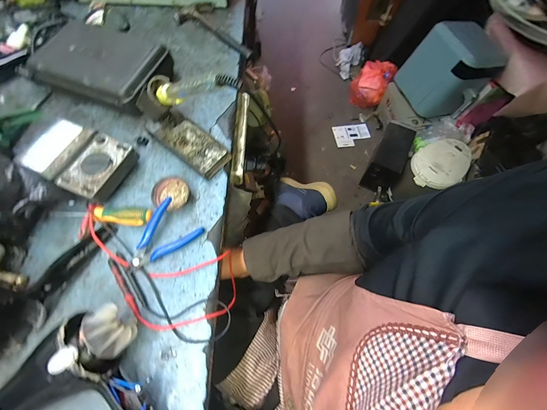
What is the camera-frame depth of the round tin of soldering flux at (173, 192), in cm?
42.2
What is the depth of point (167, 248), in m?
0.386
